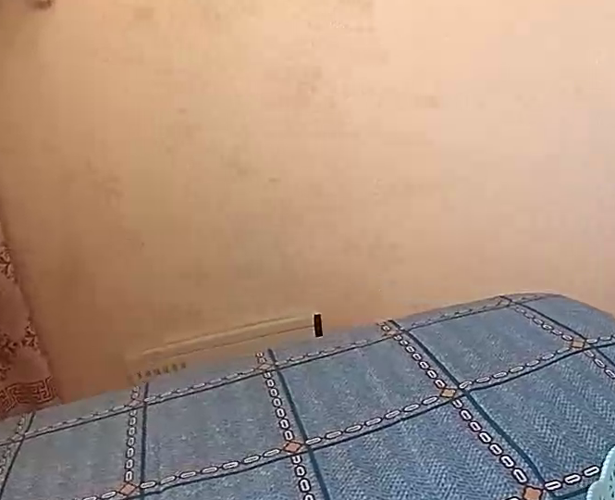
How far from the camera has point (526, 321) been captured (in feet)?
1.662

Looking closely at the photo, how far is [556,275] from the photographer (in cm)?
123.6

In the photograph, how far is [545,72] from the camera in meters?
1.104

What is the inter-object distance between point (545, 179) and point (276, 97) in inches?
23.39

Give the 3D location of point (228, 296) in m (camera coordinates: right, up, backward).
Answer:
(-0.159, -0.091, -1.149)

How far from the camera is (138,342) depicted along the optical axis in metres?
1.145

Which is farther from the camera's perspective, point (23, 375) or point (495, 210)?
point (495, 210)

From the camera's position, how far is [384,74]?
1072mm

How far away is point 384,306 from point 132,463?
2.808 feet

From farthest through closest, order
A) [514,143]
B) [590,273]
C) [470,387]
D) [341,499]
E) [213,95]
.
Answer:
[590,273] > [514,143] > [213,95] > [470,387] > [341,499]

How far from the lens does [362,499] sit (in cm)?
32.7

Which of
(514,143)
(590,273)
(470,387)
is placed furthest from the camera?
(590,273)

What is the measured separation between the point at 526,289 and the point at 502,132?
14.43 inches

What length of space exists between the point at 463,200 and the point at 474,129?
15.3cm

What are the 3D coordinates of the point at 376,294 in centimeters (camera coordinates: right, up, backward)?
(14.6, -9.4, -119.2)

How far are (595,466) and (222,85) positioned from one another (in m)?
0.921

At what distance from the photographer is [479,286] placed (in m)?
1.219

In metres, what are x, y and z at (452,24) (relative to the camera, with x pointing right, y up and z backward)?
(0.269, 0.465, -1.058)

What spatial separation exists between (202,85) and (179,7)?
0.161 metres

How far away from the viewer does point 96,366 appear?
1.147 m

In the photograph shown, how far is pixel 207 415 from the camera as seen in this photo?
17.87 inches

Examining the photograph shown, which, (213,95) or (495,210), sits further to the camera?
(495,210)

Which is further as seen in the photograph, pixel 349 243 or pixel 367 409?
pixel 349 243
